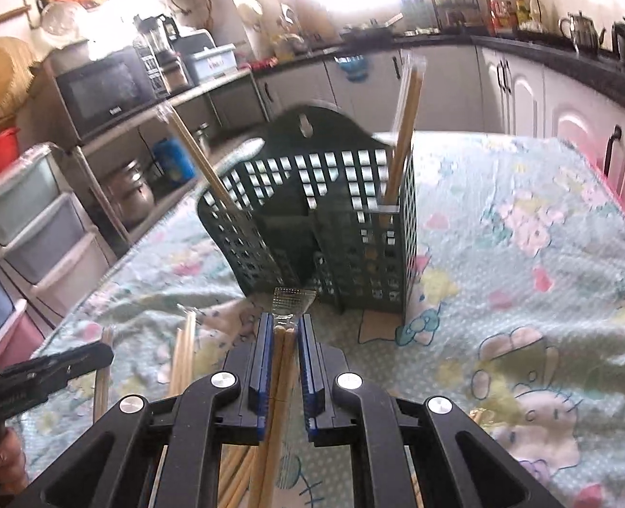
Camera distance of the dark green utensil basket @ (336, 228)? 7.9 in
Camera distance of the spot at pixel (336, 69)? 53.5 in
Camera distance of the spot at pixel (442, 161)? 16.6 in
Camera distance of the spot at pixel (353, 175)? 9.7 in
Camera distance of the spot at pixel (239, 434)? 2.4 in
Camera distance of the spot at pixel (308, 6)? 58.9 in
